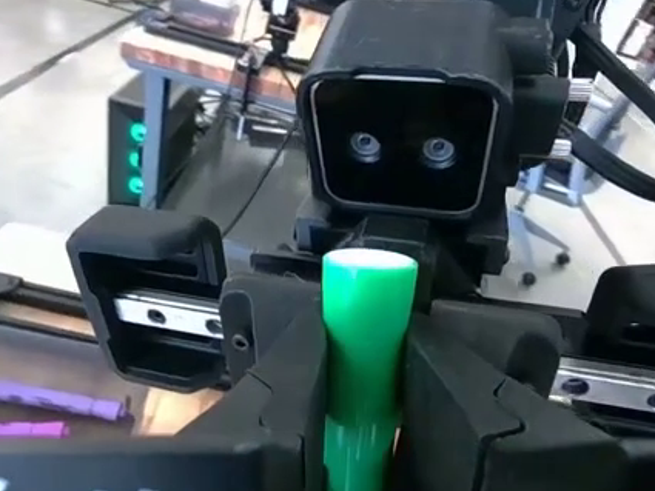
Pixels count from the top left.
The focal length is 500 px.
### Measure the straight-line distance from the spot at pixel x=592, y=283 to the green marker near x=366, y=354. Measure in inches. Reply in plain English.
Straight-line distance, the spot at pixel x=592, y=283 to the green marker near x=366, y=354: 110.2 in.

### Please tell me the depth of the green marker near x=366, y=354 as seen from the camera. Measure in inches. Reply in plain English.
The z-distance from the camera to the green marker near x=366, y=354 is 3.7 in.

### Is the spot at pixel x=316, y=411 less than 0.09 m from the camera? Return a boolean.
True

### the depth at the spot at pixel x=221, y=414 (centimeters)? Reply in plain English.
The depth of the spot at pixel x=221, y=414 is 6.2 cm.

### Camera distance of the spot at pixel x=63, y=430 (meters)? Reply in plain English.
The spot at pixel x=63, y=430 sits 0.440 m from the camera.

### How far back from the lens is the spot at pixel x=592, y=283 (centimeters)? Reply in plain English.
The camera sees the spot at pixel x=592, y=283 at a depth of 254.1 cm.

